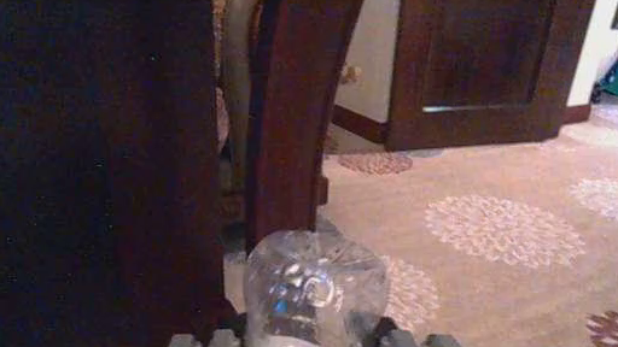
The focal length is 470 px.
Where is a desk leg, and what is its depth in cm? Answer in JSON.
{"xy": [309, 10], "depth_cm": 34.3}
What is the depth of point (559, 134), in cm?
222.3
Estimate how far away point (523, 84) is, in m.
1.987
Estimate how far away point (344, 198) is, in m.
1.511
